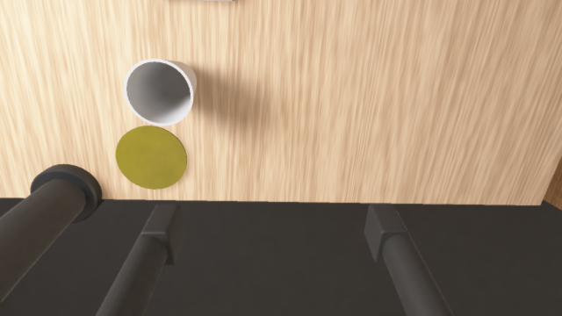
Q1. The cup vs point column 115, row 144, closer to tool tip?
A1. the cup

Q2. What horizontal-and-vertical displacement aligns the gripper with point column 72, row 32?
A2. 254 millimetres to the left, 36 millimetres up

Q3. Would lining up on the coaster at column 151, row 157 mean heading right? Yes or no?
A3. no

